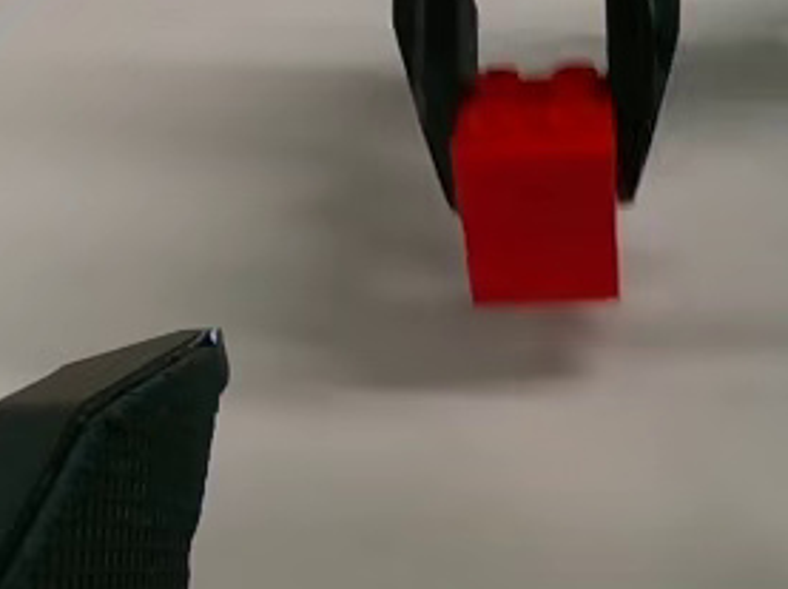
Input: the red cube, width
No need to be exact.
Output: about 0.03 metres
Input: Please estimate the real-world length of the red cube, taking its longest visible dimension. No need to be exact.
Output: about 0.05 metres
